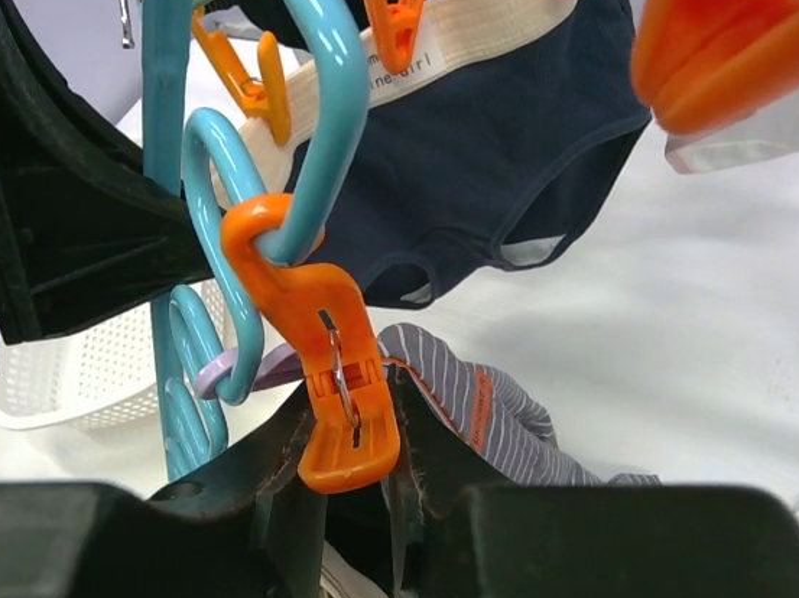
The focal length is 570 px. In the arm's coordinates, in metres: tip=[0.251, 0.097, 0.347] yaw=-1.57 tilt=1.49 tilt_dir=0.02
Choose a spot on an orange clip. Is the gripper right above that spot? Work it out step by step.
Orange clip: at (353, 448)
Spot straight below the gripper: (504, 586)
Error right in the picture ≈ 0.013 m, ignoring height (the point only appears left of the landing spot because of the viewpoint)
Error up in the picture ≈ -0.035 m, ignoring height (the point only appears above the landing spot because of the viewpoint)
Picture right, in the arm's axes = (cos(yaw), sin(yaw)) = (cos(-1.57), sin(-1.57)) = (0.001, -1.000)
Picture up, in the arm's axes = (-sin(yaw), cos(yaw)) = (1.000, 0.001)
Move = error right × picture right + error up × picture up = 0.013 × (0.001, -1.000) + (-0.035) × (1.000, 0.001) = (-0.035, -0.013) m
Target = tip + move = (0.251, 0.097) + (-0.035, -0.013) = (0.216, 0.084) m
Distance to move = √((-0.035)² + (-0.013)²) = 0.037 m
Lined up (within 0.02 m)? 0.037 ≥ 0.02, so no
